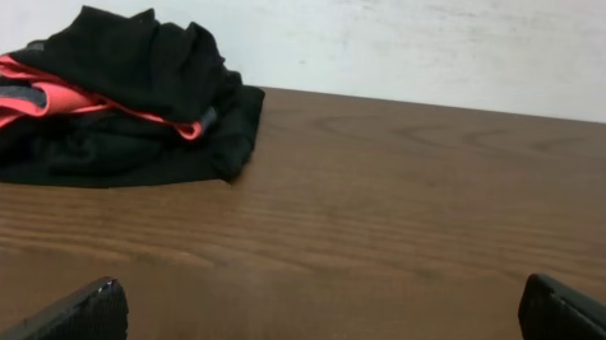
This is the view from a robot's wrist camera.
Need depth of pixel (42,282) from the camera. Use a full sentence. -> The camera's distance to pixel (42,282) comes out to 29.5 cm.
How far is pixel (231,200) to pixel (433,35)? Use a full sentence. -> The vector from pixel (231,200) to pixel (433,35) has a length of 38.1 cm.
Depth of pixel (231,200) from the viewer? Use a full sentence. -> From where the picture was taken, pixel (231,200) is about 39.1 cm away.
